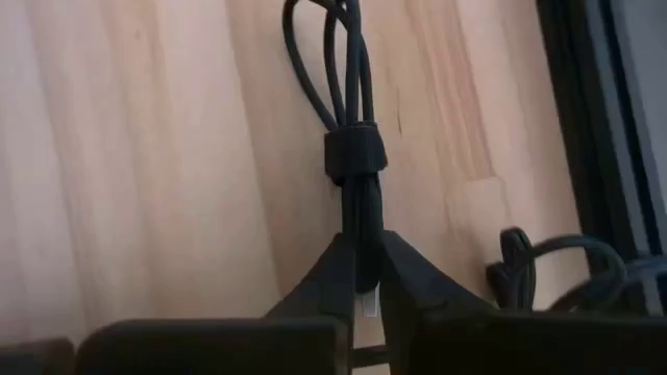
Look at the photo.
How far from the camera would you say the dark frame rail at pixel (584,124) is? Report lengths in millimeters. Approximately 135 millimeters
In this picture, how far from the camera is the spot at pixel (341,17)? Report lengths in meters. Approximately 0.108 meters
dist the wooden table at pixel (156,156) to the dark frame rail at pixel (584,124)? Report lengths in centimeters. Approximately 15.9 centimeters
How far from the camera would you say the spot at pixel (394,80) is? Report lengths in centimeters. Approximately 12.2 centimeters
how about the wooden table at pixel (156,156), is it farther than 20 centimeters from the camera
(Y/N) N
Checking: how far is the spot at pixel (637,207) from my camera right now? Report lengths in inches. Approximately 4.9 inches
